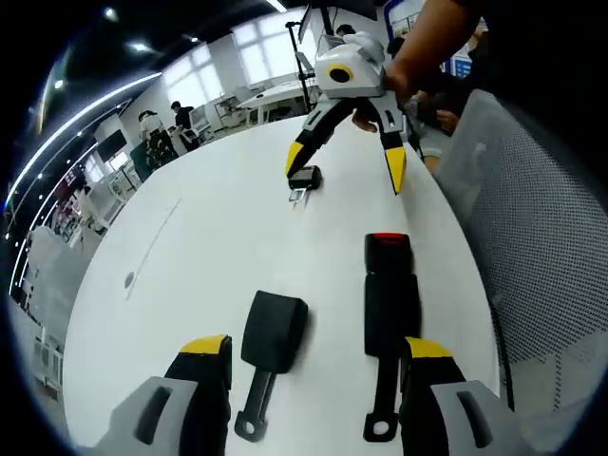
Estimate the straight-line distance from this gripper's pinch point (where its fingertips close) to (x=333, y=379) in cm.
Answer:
7.1

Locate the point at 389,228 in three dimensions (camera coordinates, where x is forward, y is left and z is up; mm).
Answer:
(238, -95, 18)

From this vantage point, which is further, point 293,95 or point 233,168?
point 293,95

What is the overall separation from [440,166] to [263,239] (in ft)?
1.036

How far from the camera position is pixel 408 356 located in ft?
0.262

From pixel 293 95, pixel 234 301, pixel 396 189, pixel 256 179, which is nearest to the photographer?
pixel 396 189

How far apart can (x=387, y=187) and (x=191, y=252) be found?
13.14 inches

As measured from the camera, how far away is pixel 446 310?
0.524ft

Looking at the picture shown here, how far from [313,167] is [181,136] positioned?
12.263ft

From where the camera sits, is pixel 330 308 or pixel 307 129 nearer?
pixel 330 308

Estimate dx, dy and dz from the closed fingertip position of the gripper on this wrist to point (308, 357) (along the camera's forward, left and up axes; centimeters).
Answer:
(5.0, 0.9, -4.8)

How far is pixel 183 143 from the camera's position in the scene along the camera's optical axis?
9.022 ft

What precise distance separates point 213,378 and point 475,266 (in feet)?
0.846

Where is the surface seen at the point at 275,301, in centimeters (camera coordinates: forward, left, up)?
(17.7, 3.6, -5.4)

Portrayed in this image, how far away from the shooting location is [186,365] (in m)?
0.064

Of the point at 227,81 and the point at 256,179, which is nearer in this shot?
the point at 256,179

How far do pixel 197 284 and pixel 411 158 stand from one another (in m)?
0.425

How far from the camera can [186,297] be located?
0.235 m

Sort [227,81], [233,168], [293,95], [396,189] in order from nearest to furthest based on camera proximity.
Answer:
[396,189], [233,168], [293,95], [227,81]

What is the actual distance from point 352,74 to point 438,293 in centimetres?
24.8

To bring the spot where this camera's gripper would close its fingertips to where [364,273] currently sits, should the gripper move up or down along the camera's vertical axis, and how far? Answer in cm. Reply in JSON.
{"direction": "up", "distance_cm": 2.6}

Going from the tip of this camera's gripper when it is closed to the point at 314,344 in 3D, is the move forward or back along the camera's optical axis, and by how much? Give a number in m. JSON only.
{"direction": "forward", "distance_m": 0.057}

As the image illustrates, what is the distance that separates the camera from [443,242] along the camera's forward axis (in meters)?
0.207

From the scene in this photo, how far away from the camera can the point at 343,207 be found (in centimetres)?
27.9

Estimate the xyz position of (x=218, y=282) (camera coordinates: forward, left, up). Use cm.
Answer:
(24.1, 12.6, -5.3)

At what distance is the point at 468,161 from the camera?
216 mm

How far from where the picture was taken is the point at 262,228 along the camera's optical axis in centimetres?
28.7
